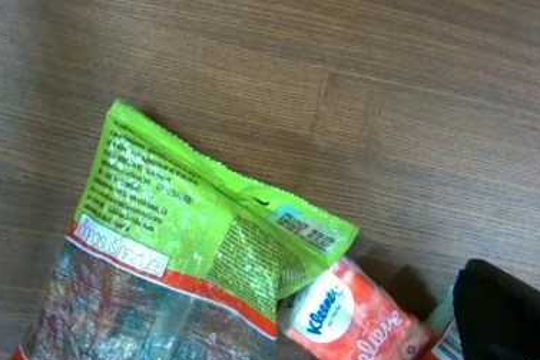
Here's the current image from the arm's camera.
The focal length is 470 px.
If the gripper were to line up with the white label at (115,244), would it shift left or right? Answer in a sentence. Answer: For alignment with the white label at (115,244), the direction of travel is left.
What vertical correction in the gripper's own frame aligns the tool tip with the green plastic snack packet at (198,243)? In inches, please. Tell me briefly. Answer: It's 3.0 in down in the gripper's frame.
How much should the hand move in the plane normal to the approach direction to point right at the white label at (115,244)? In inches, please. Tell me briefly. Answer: You'd move 2.1 in left and 3.1 in down.
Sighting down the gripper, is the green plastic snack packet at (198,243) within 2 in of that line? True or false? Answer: false
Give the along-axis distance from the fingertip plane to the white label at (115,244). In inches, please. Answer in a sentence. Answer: Only counting the approach direction, the white label at (115,244) is forward of the fingertip plane by 4.1 in.
